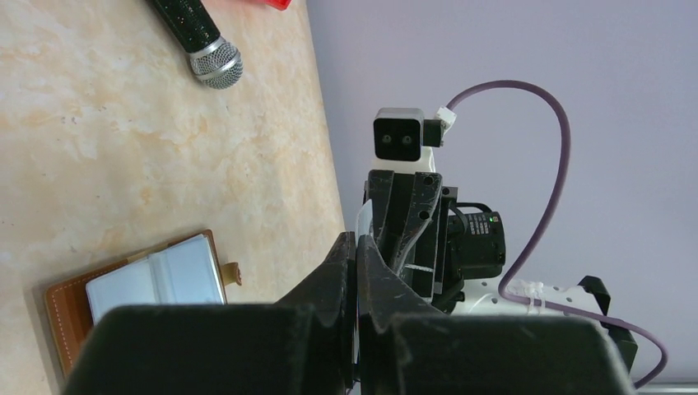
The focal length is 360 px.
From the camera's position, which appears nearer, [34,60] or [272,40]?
[34,60]

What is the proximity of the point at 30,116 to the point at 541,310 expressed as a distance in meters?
0.48

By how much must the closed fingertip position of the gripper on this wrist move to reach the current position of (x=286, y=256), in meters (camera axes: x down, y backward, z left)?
(0.065, -0.360, 0.097)

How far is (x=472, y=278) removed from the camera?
0.36m

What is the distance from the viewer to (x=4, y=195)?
7.79 inches

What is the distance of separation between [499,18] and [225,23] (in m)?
0.56

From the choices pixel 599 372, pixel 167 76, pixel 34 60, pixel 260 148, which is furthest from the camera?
pixel 260 148

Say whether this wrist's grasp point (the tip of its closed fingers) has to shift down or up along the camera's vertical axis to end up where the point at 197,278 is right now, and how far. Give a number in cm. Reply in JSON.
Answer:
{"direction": "down", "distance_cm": 5.3}

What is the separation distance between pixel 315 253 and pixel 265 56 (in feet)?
1.07

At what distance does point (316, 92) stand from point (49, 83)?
1.825 ft

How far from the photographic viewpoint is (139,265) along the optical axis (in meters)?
0.26

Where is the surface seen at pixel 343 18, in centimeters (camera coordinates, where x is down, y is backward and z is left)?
(-40.8, -80.6, 2.5)

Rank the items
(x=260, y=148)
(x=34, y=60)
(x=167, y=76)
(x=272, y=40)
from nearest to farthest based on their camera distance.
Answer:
(x=34, y=60)
(x=167, y=76)
(x=260, y=148)
(x=272, y=40)

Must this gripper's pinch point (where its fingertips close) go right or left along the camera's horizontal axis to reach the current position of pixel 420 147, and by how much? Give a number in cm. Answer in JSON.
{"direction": "right", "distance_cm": 5.6}

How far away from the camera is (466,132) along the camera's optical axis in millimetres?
767

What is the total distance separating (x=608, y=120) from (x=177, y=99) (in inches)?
30.15

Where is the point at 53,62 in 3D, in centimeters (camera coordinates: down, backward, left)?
(-9.1, -23.5, 20.1)

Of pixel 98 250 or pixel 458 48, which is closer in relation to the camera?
pixel 98 250

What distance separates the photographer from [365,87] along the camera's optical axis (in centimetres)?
81.1

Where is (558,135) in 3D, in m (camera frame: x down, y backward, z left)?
(-0.127, -0.723, -0.417)

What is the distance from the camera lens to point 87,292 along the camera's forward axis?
216mm

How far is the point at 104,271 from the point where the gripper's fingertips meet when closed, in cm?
19.3

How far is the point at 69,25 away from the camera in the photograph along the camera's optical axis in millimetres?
249

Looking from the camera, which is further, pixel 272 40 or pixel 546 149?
pixel 546 149

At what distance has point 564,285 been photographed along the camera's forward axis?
75.3cm

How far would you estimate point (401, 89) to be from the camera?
0.79 meters

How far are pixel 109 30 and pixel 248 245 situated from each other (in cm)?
24.7
